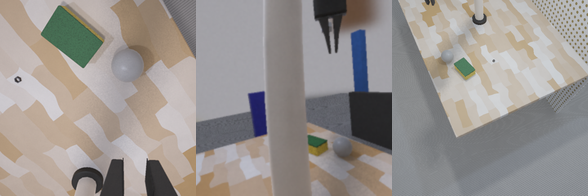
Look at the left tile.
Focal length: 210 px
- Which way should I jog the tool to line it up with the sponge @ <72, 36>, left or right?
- Left.
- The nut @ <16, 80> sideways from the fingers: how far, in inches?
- Probably 9.7 inches left.
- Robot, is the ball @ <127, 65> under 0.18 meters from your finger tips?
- No
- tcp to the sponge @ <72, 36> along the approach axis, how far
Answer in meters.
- The sponge @ <72, 36> is 0.314 meters ahead.
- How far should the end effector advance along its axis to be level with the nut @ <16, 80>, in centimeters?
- Approximately 36.0 centimeters.
